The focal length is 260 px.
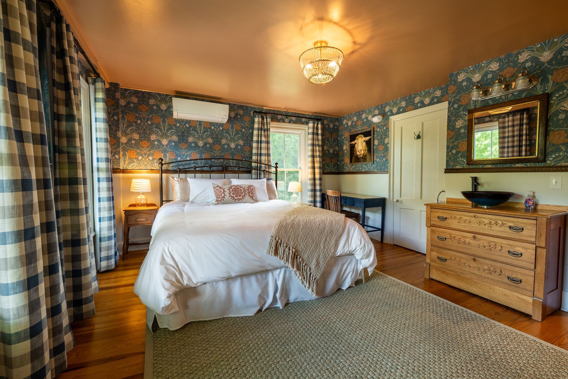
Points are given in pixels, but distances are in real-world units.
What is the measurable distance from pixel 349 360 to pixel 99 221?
303 centimetres

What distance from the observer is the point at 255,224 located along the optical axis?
2178 millimetres

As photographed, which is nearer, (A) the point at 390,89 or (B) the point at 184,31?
(B) the point at 184,31

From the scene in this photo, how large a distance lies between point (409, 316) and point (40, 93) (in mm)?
2831

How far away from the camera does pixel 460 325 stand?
194 centimetres

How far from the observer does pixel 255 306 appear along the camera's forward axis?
2109 mm

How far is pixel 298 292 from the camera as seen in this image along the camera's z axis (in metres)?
2.32

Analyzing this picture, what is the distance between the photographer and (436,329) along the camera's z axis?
6.17 feet

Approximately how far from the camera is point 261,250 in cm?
207

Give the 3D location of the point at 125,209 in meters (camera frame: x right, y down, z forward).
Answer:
(-2.12, 0.27, 3.44)

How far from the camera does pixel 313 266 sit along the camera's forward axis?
2225 millimetres

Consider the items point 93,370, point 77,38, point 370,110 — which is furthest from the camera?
point 370,110

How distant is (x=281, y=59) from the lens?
2775 millimetres

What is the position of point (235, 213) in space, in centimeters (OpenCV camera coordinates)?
(-49, 25, 262)

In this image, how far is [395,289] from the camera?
8.41 feet

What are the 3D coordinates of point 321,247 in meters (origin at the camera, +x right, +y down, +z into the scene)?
(0.33, 0.52, 2.28)

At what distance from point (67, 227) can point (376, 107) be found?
4.53 meters

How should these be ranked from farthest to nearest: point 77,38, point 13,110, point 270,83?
point 270,83
point 77,38
point 13,110

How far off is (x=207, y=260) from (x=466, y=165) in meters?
3.01

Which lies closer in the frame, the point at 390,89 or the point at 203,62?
the point at 203,62

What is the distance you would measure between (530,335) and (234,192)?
311cm

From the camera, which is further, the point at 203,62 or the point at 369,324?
the point at 203,62

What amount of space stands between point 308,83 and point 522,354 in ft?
10.8
